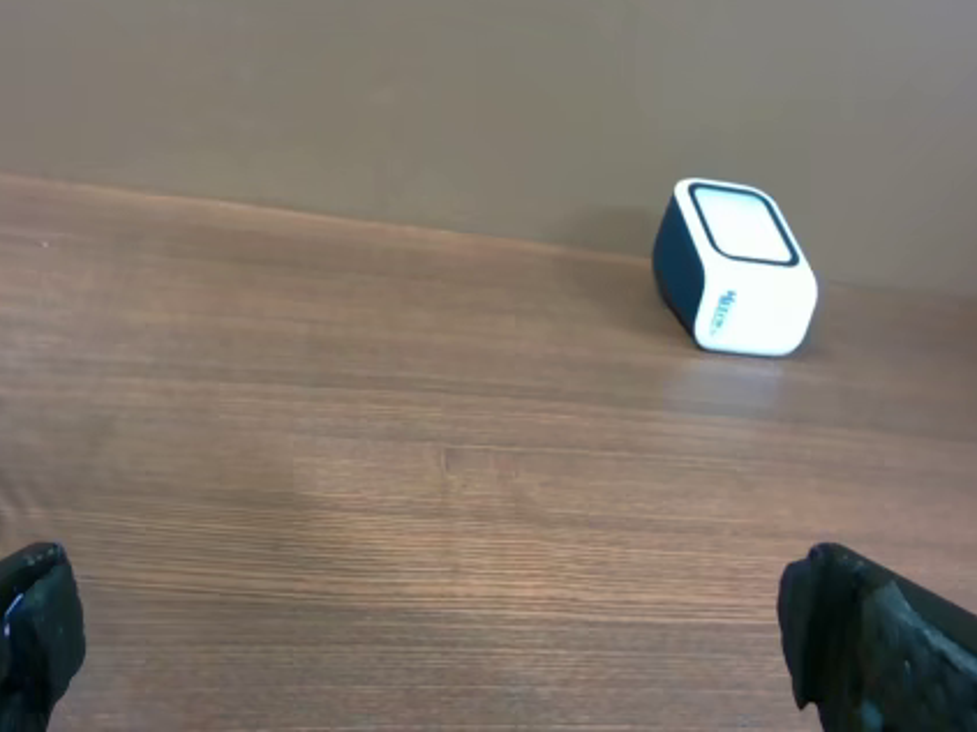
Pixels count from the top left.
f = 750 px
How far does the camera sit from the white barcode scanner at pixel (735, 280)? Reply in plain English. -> The z-distance from the camera to the white barcode scanner at pixel (735, 280) is 51.5 centimetres.
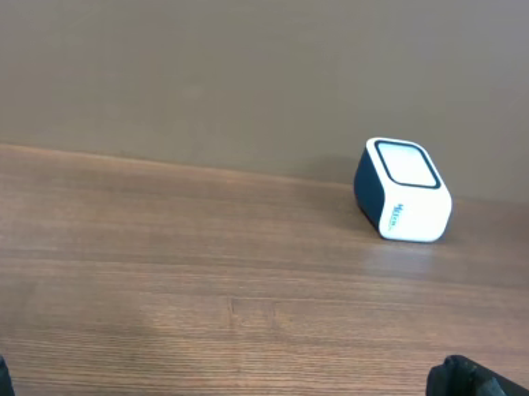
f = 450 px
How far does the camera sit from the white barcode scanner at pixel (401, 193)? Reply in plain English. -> The z-distance from the camera to the white barcode scanner at pixel (401, 193) is 51.5 centimetres.
